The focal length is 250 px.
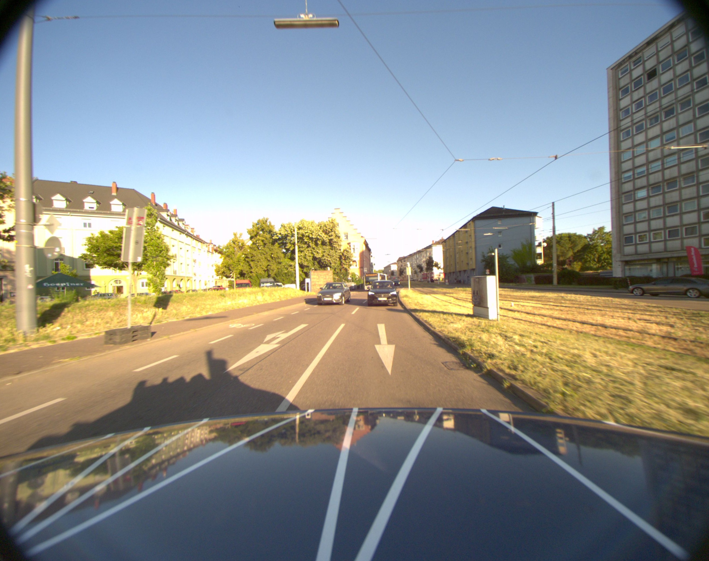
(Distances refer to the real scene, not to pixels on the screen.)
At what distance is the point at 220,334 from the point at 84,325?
4.09 metres

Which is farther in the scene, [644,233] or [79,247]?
[79,247]

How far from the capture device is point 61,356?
5.63 m

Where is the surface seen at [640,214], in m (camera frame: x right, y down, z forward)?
(38.01, -9.24, 33.30)

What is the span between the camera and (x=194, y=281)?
58.9 m

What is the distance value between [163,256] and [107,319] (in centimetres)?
818

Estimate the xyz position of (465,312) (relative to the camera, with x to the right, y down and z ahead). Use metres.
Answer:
(5.59, 1.50, 12.65)

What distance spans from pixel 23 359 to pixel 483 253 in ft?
199

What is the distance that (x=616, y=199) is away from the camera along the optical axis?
117ft

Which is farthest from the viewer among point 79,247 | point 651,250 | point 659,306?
point 79,247

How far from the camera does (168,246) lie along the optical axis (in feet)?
52.2

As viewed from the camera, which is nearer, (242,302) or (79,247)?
(242,302)

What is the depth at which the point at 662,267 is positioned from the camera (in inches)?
1263

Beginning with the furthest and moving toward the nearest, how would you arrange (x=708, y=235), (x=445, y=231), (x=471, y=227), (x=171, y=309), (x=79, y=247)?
(x=471, y=227), (x=79, y=247), (x=708, y=235), (x=445, y=231), (x=171, y=309)

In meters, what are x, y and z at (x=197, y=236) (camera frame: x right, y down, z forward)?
(-40.28, -11.82, 63.27)

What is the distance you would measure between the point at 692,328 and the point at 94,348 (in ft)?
58.0

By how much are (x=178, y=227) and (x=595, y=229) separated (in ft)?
321

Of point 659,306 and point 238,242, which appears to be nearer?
point 659,306

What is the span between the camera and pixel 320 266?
5149 centimetres

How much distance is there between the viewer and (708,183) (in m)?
27.3

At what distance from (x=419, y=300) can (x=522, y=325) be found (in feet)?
33.8

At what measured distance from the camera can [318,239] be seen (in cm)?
5085

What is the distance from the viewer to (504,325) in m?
9.37
